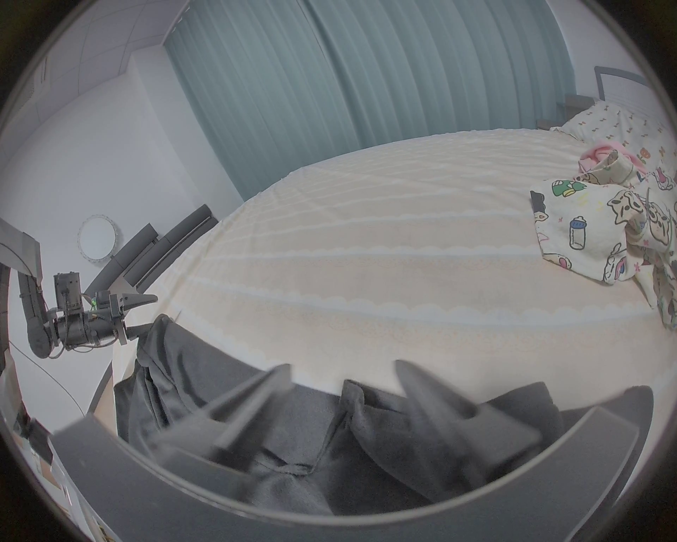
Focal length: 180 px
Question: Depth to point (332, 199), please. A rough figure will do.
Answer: 40 cm

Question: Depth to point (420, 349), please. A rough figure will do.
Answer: 12 cm

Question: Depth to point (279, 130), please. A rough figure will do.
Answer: 140 cm

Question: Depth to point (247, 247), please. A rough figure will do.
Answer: 38 cm

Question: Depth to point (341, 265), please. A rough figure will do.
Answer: 22 cm

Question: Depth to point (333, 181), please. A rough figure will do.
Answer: 53 cm

